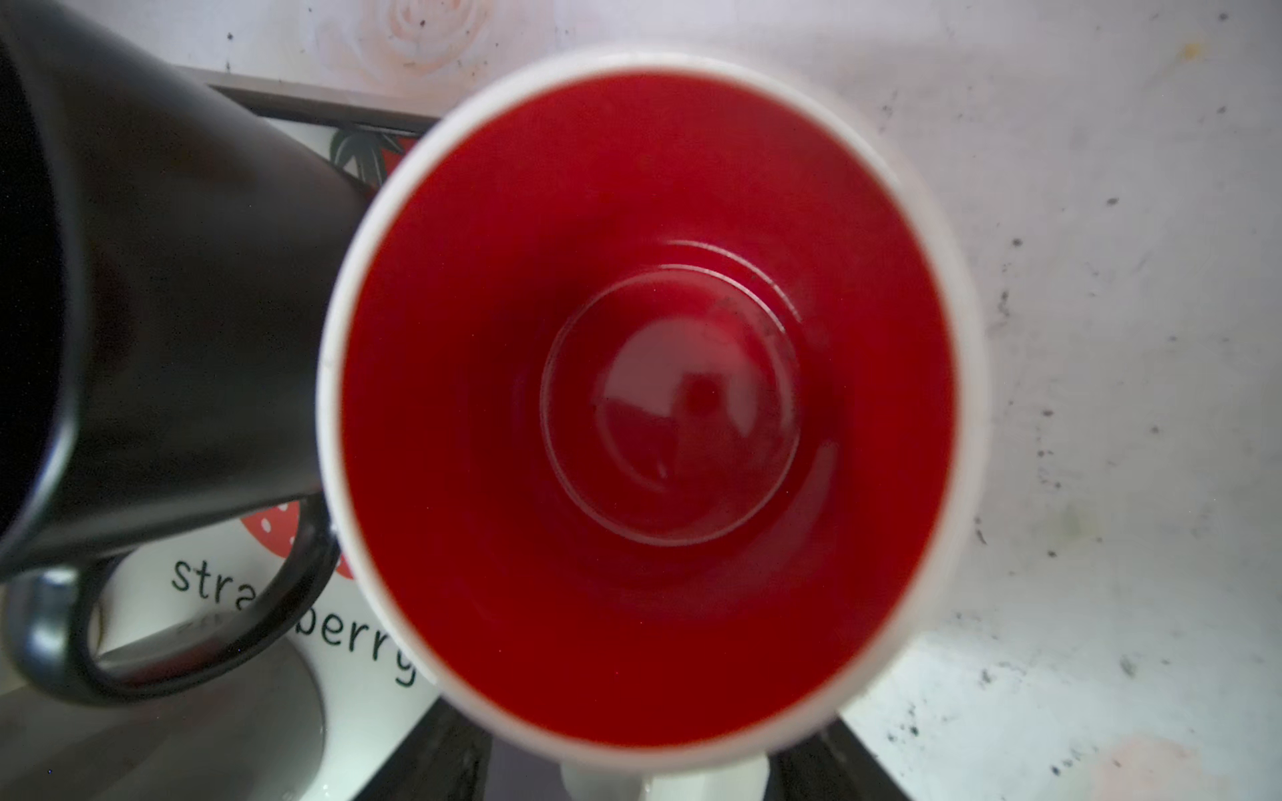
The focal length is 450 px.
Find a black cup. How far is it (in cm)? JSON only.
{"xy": [180, 223], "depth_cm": 6.0}
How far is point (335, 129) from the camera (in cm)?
13.9
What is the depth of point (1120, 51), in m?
0.11
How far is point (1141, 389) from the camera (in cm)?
11.8
